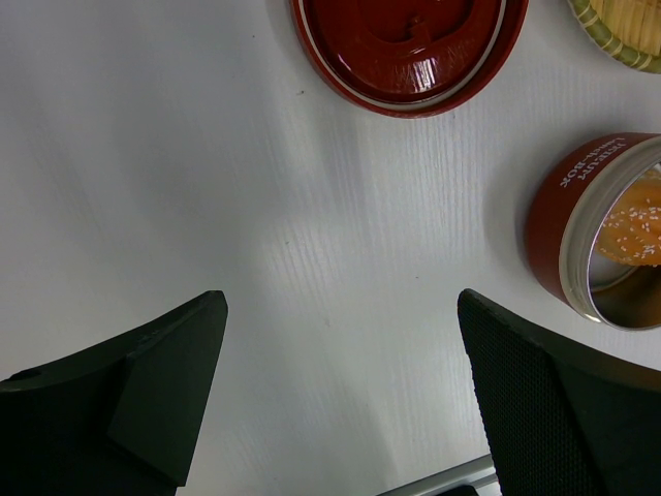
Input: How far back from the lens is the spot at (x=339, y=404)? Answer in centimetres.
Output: 27.8 centimetres
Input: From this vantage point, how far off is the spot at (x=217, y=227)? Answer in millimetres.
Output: 219 millimetres
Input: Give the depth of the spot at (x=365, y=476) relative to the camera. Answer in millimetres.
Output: 307 millimetres
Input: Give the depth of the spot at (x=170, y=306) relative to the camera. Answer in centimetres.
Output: 22.9 centimetres
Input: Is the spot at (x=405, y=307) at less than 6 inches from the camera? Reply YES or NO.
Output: NO
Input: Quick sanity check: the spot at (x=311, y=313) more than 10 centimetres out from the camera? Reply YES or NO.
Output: YES
